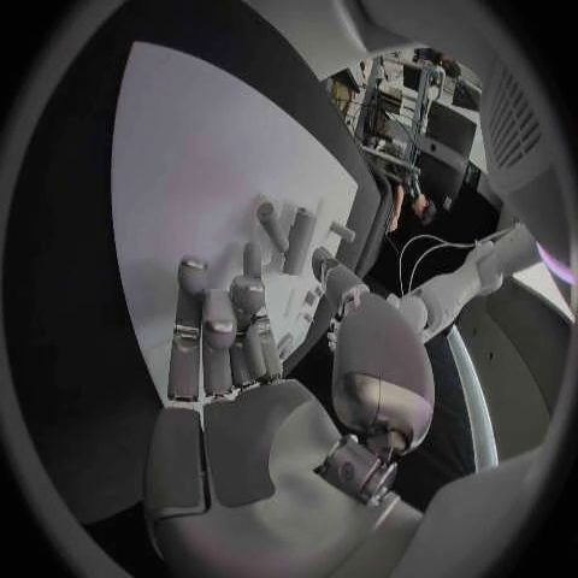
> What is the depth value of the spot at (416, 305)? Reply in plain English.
Its depth is about 33.0 centimeters.
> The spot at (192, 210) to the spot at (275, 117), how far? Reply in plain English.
Somewhere around 9.0 centimeters.
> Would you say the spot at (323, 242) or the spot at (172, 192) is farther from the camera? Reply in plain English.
Looks like the spot at (323, 242).
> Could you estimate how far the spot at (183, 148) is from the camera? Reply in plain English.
The spot at (183, 148) sits about 7.2 centimeters away.
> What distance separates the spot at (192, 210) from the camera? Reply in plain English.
About 9.5 centimeters from the camera.
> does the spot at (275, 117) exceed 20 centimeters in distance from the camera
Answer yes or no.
no
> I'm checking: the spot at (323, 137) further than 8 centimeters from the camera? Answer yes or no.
yes
